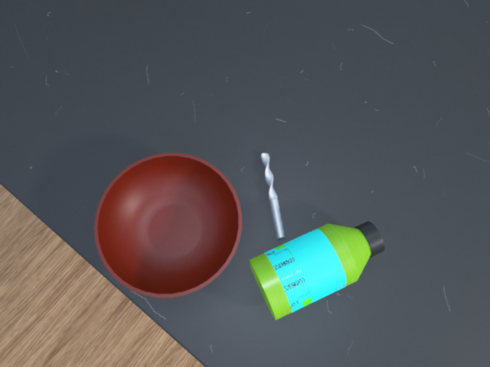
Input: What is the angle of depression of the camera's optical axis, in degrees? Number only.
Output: 73
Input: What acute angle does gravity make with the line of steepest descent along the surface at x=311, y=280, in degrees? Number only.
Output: 66
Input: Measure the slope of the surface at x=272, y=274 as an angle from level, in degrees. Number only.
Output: 12
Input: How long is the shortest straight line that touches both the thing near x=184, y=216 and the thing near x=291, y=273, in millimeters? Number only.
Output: 14
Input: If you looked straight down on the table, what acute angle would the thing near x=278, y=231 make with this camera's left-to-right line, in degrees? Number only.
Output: 81
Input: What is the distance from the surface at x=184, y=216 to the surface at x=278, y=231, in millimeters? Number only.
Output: 92
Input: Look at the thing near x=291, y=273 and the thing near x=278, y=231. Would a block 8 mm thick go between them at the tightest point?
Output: yes
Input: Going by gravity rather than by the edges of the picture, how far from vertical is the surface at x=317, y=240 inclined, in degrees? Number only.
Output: 54
